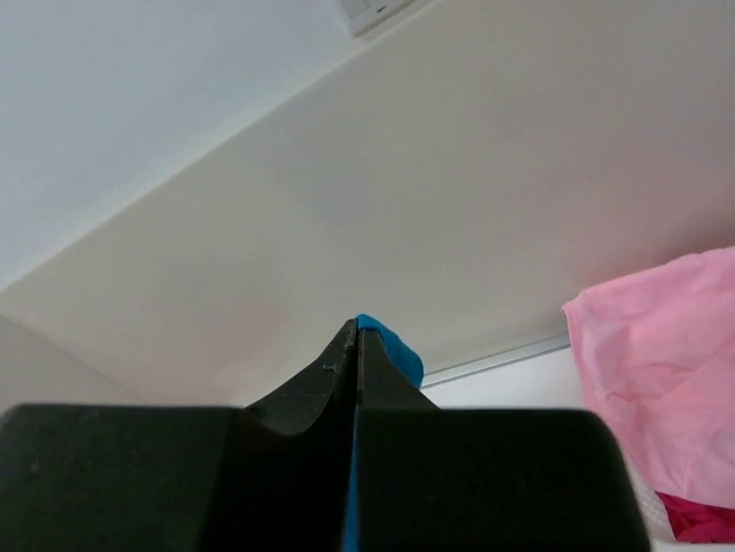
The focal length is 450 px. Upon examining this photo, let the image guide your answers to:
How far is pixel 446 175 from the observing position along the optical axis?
0.56m

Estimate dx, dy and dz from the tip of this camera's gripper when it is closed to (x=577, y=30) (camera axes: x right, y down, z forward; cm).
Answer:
(20.4, -25.9, 29.3)

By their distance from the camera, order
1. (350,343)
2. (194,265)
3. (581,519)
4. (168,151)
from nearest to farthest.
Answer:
(581,519), (350,343), (168,151), (194,265)

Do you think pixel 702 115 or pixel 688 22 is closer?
pixel 688 22

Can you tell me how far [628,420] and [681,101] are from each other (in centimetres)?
36.2

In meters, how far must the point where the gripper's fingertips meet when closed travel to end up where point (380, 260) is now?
0.52

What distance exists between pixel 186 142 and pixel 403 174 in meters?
0.29

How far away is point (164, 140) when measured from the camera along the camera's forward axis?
58.7 centimetres

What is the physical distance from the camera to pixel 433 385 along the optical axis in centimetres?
83.0

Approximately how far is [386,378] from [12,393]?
3.186 ft

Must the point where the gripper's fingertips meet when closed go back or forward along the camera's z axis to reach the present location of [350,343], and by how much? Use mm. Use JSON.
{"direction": "back", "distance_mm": 27}

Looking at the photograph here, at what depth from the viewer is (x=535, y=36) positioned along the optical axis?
44.8 centimetres

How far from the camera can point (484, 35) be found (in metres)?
0.45

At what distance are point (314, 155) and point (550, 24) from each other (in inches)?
11.45

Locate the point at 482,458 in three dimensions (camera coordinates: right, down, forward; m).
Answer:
(0.007, 0.013, 0.032)

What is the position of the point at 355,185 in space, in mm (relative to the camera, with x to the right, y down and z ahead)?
(-29, -111, 577)

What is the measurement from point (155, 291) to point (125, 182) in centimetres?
18.8

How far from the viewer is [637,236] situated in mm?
612

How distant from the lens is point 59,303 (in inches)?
30.37

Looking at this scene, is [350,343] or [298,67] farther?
[298,67]

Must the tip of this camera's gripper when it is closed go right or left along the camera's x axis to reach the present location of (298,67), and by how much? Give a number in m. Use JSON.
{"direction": "left", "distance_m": 0.086}

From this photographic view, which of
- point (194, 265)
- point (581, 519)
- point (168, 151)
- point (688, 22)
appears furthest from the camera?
point (194, 265)

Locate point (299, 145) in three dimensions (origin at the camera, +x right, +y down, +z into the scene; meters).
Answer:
(-0.095, -0.153, 0.544)

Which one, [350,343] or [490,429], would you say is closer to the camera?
[490,429]

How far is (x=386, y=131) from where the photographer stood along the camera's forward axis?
52.5cm

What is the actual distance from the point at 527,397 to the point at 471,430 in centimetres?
74.0

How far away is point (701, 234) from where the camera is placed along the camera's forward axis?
60.4cm
